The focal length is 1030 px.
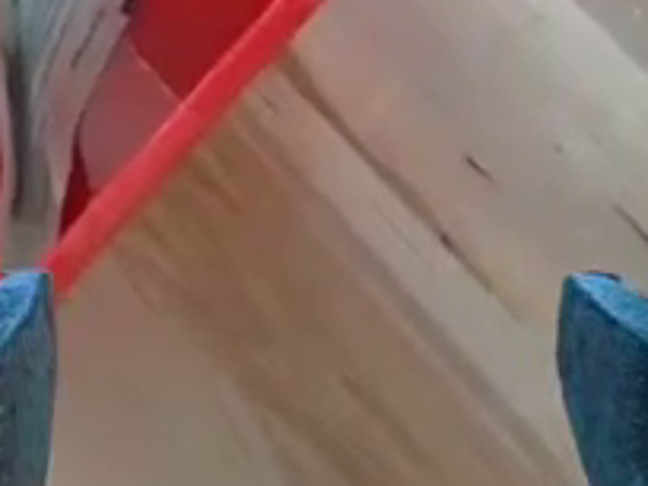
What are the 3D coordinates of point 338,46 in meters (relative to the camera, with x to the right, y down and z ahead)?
(0.002, -0.036, 0.187)

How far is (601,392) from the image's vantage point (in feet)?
0.33

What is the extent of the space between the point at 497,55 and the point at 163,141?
76 mm

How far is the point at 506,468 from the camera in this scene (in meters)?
0.18

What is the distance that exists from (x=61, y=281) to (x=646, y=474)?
7.4 centimetres

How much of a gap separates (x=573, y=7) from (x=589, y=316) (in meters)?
0.10

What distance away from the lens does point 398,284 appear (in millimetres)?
185

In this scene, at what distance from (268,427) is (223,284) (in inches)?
1.03

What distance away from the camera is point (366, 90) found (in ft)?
0.61

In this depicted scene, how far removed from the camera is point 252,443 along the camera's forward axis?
18.6 cm

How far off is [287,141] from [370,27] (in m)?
0.03

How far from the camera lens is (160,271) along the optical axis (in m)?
0.19

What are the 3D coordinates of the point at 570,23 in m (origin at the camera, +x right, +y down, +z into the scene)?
(0.043, -0.039, 0.184)

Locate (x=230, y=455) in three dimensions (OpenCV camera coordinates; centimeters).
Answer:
(-1.7, 3.7, 18.6)

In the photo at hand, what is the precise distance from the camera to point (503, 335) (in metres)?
0.18

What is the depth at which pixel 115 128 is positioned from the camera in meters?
0.18

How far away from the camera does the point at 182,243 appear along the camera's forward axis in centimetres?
18.8
